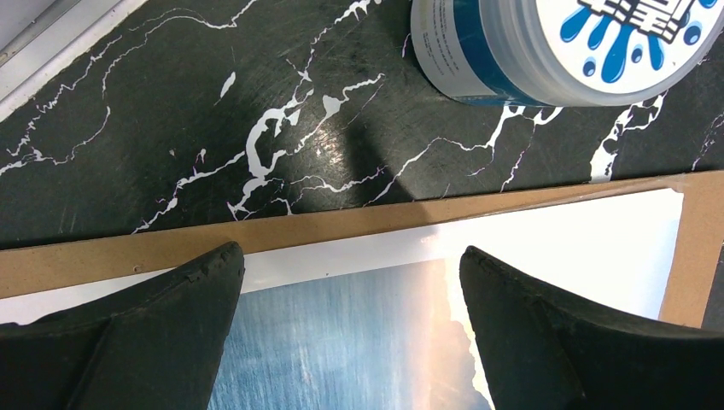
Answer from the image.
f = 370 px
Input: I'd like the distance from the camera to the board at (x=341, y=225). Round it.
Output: 16 centimeters.
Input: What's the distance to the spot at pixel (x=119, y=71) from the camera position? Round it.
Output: 12 centimeters.
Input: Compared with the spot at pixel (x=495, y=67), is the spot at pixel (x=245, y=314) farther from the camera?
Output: Yes.
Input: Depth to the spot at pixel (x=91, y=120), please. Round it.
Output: 13 centimeters.
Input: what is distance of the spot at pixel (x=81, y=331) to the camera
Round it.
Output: 6 centimeters.
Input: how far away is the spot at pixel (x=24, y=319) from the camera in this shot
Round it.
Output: 14 centimeters.
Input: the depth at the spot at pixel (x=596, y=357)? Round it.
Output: 7 centimeters.
